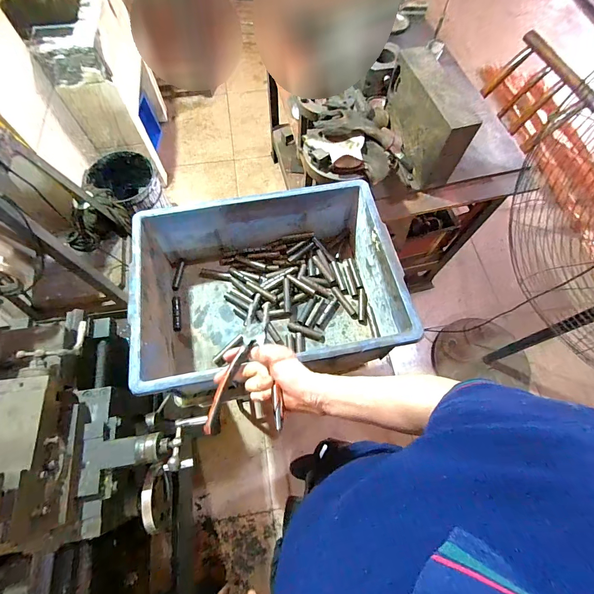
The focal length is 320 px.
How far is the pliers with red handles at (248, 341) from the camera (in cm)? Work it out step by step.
Edges: (268, 303), (276, 427)
Physical size ≈ 17.6 cm
Apparent size = √((276 − 268)² + (427 − 303)²) = 124 px
Depth = focal length × physical size ÷ apparent size = 320 × 17.6 ÷ 124 = 45.4 cm
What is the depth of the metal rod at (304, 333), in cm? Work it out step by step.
Edges: (287, 324), (325, 338)
Physical size ≈ 8.7 cm
Apparent size = √((325 − 287)² + (338 − 324)²) = 40 px
Depth = focal length × physical size ÷ apparent size = 320 × 8.7 ÷ 40 = 69.6 cm
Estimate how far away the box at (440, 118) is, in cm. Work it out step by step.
Edges: (400, 51), (446, 183)
Physical size ≈ 38.4 cm
Apparent size = √((446 − 400)² + (183 − 51)²) = 140 px
Depth = focal length × physical size ÷ apparent size = 320 × 38.4 ÷ 140 = 87.8 cm
